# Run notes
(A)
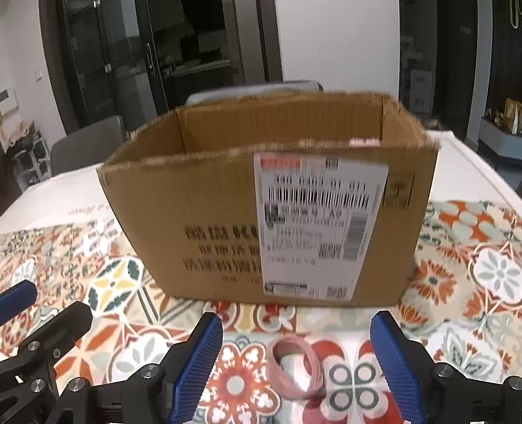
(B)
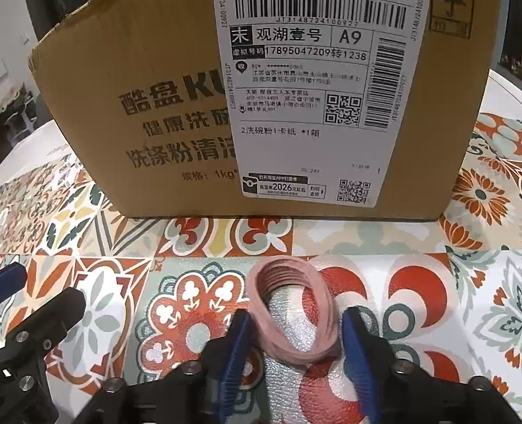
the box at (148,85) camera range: 0.107 m
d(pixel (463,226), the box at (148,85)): 0.189 m
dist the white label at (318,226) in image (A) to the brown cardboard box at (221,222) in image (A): 0.064 m
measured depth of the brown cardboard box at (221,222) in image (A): 0.181 m
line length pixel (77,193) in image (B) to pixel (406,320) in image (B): 0.326 m
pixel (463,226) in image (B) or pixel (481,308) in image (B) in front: pixel (481,308) in image (B)
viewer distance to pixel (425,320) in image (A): 0.190 m
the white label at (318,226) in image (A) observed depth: 0.168 m
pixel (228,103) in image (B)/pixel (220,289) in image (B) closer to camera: pixel (228,103) in image (B)
